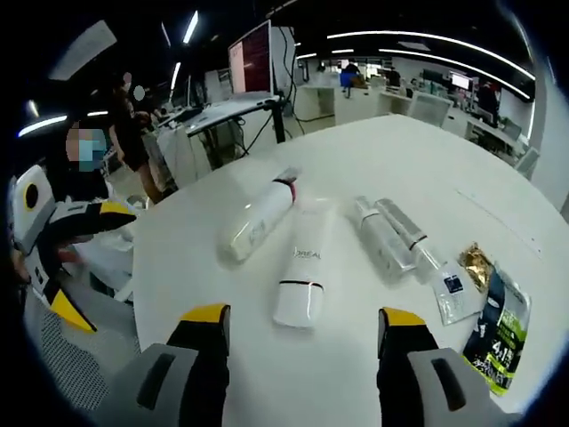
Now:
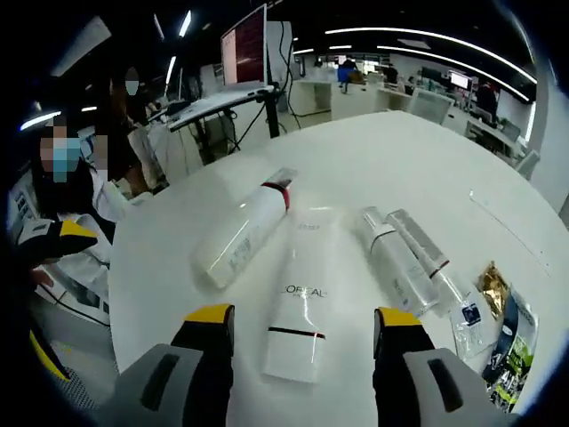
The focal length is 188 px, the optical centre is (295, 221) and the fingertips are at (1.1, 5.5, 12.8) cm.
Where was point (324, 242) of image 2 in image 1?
[323, 225]
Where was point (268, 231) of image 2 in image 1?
[276, 219]
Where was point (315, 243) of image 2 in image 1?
[315, 225]
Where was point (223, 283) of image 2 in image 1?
[242, 256]
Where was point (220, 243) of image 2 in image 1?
[241, 223]
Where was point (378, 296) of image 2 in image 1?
[367, 266]
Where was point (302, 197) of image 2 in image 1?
[306, 190]
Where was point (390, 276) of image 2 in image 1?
[376, 247]
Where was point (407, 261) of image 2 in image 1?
[389, 235]
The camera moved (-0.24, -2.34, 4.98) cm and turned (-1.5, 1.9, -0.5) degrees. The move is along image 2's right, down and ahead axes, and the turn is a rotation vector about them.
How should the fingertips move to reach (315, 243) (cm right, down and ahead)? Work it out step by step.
Same point in image 1: (315, 225)
Lens distortion: small
Corrected for the turn = (315, 225) rotated by (1.5, -1.9, 0.5) degrees = (309, 220)
Disparity in y = 220 - 243 = -23 px
Pixels from centre = 220 - 221 = -1 px
Depth = (focal length * move down - pixels from centre * move ahead) / disparity = (188 * (-2.34) - (-1) * 4.98) / (-23) = (-439.92 - (-4.98)) / (-23) = -434.94 / (-23) = 18.9 cm
Right of the camera = (x - centre x) * depth / focal length = (315 - 295) * 18.9 / 188 = 2.0 cm
Down from the camera = (y - centre y) * depth / focal length = (243 - 221) * 18.9 / 188 = 2.2 cm
Offset = (right, down, depth) - fingertips = (2.0, 2.2, 18.9) - (1.1, 5.5, 12.8) = (0.9, -3.3, 6.1) cm
Between the fingers? no
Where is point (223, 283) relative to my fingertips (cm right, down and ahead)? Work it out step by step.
Same point in image 1: (242, 256)
Lens distortion: too large to triangulate
Depth by eye ~ 16.2 cm
Right of the camera ~ -6.9 cm
Down from the camera ~ 5.9 cm
Offset = (right, down, depth) - fingertips = (-6.9, 5.9, 16.2) - (1.1, 5.5, 12.8) = (-8.0, 0.4, 3.4) cm
Between the fingers? no
